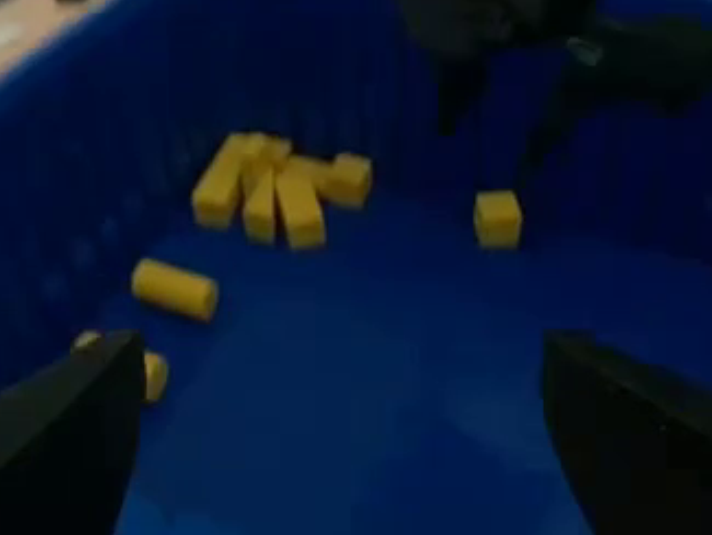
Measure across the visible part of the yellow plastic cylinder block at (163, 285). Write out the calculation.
True size ≈ 6.9 cm
Edge pixels: (132, 275), (215, 303)
Size in pixels = sqrt((215 - 132)^2 + (303 - 275)^2) = 88 px
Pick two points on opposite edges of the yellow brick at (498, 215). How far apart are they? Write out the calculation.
True size ≈ 4.2 cm
Edge pixels: (498, 191), (498, 246)
Size in pixels = 246 - 191 = 55 px
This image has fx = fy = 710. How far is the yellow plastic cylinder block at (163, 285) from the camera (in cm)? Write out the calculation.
Depth = focal length * true size / size in pixels = 710 * 6.9 / 88 = 55.7 cm
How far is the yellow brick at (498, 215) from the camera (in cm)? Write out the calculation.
Depth = focal length * true size / size in pixels = 710 * 4.2 / 55 = 54.2 cm
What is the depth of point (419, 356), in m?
0.49
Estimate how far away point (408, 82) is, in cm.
53.3
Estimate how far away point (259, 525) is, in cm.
41.8
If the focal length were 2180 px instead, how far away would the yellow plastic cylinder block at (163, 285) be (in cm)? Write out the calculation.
Depth = focal length * true size / size in pixels = 2180 * 6.9 / 88 = 170.9 cm
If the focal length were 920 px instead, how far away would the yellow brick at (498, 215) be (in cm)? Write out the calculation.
Depth = focal length * true size / size in pixels = 920 * 4.2 / 55 = 70.3 cm
